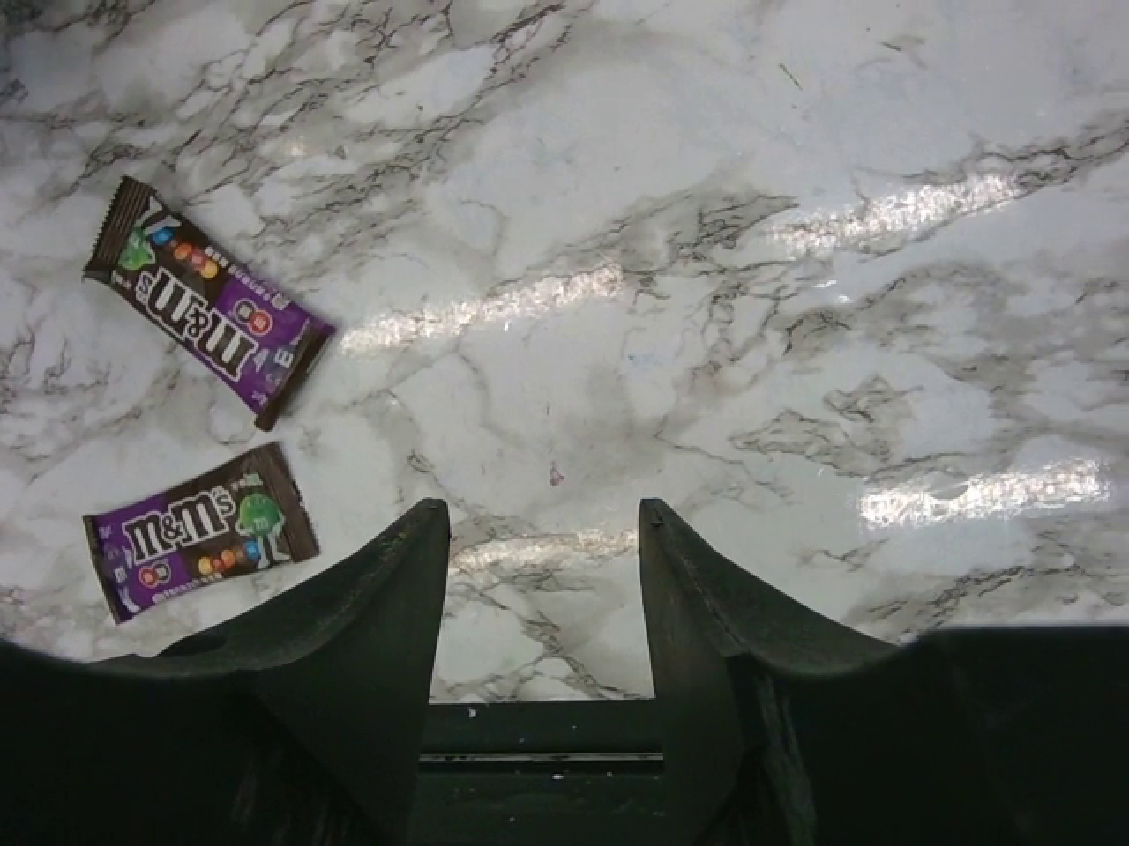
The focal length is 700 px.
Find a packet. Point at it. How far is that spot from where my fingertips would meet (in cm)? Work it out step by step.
Where the fingertips would meet: pixel (540, 518), depth ≈ 14.9 cm
Packet: pixel (256, 339), depth ≈ 33.2 cm
Forward = object depth − fingertip depth = 33.2 − 14.9 = 18.3 cm
Right of the fingertips ≈ -14.5 cm
Down from the fingertips ≈ -6.2 cm
Distance = √(forward² + right² + down²) = √(18.3² + (-14.5)² + (-6.2)²) = 24.2 cm
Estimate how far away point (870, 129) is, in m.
0.27
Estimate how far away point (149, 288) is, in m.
0.34
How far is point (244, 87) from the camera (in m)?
0.33
